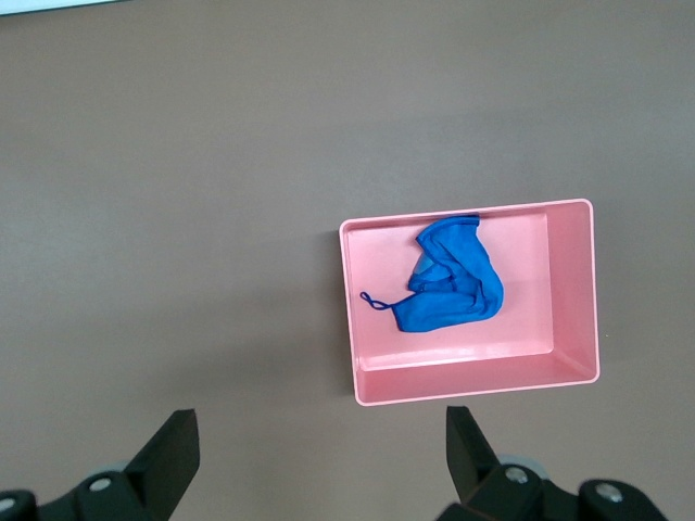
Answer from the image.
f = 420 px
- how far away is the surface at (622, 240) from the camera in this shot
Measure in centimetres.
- 62.9 centimeters
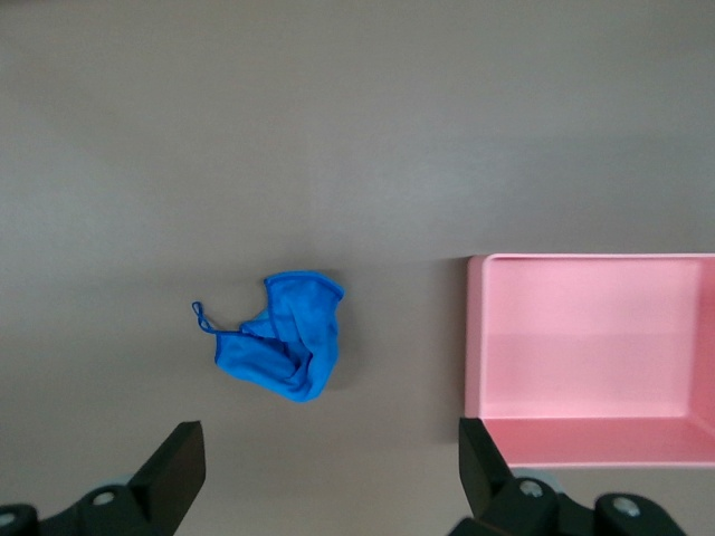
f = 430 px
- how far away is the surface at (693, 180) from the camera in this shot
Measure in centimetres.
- 54.5 centimeters
